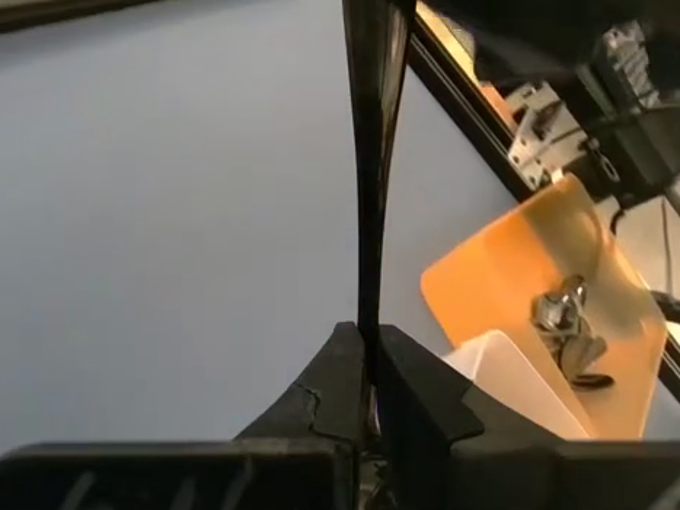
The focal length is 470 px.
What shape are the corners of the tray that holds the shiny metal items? The tray's corners are rounded.
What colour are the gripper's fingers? The gripper's fingers are black.
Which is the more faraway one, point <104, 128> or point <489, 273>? point <489, 273>
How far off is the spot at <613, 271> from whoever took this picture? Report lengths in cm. 50.3
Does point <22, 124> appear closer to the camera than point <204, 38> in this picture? Yes.
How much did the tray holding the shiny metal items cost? Can't tell from the photo.
